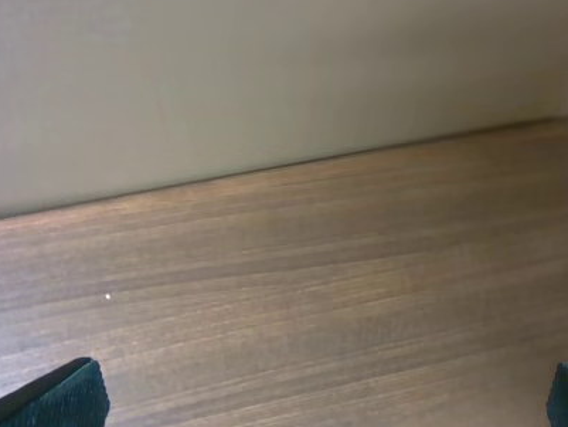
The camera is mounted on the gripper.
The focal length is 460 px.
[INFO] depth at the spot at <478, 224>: 52 centimetres
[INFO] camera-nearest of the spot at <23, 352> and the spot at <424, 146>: the spot at <23, 352>
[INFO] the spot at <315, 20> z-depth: 36 centimetres
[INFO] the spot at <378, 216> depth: 51 centimetres
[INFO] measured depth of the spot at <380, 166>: 55 centimetres
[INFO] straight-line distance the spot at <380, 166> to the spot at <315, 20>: 23 centimetres
